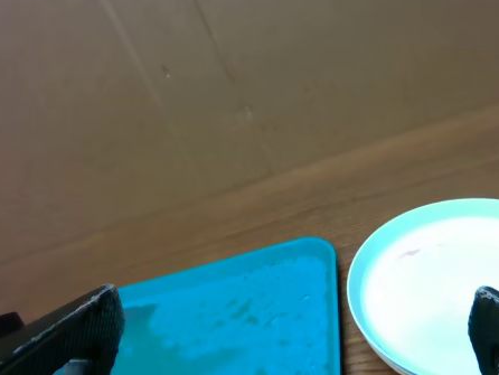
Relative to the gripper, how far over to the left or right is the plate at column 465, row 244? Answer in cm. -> Right: 15.4 centimeters.
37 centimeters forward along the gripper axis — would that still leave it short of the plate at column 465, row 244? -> No.
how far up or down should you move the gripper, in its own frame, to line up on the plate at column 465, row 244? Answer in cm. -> Down: 12.5 centimeters.
